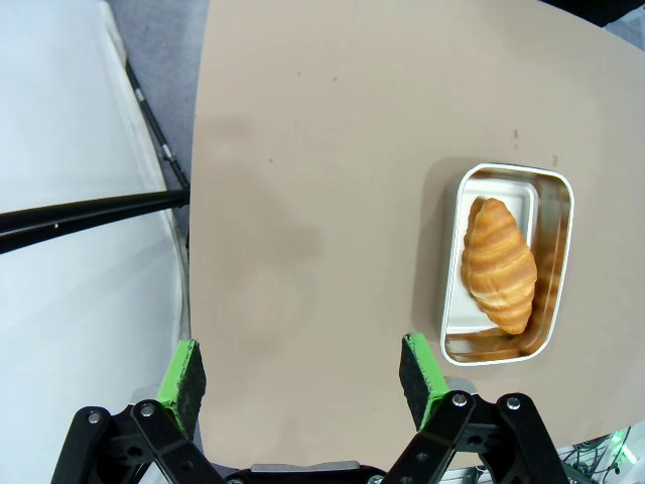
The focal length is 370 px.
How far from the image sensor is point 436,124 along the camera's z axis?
1.071 feet

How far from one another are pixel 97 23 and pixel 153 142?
18.95 inches

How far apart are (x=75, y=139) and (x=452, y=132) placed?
2.774 feet

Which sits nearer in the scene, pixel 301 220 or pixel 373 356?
pixel 301 220

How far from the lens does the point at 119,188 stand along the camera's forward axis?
0.899 m

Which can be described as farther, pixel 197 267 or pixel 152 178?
pixel 152 178

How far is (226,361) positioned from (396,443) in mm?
234

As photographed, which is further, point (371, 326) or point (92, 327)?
point (92, 327)

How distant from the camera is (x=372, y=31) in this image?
0.309 metres

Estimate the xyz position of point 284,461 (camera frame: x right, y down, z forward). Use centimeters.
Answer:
(-3.8, 27.1, 41.5)

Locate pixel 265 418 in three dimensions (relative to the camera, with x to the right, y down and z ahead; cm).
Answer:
(-5.8, 20.0, 39.9)

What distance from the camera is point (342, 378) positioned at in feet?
1.266

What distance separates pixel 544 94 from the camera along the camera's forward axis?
1.031 feet

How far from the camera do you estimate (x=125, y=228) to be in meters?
0.916

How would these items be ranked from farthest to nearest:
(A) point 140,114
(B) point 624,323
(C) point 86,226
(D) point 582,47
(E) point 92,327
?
(A) point 140,114
(E) point 92,327
(C) point 86,226
(B) point 624,323
(D) point 582,47

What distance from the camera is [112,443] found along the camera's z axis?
84 mm

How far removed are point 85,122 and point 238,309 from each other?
30.53 inches

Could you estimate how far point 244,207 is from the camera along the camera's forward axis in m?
0.346

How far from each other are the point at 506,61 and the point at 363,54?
0.154 metres

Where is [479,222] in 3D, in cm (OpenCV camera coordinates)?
(15.7, -2.6, 32.6)

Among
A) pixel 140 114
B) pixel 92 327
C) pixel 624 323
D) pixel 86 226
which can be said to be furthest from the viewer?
pixel 140 114

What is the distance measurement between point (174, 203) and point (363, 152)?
673mm

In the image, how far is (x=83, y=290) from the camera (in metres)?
0.699
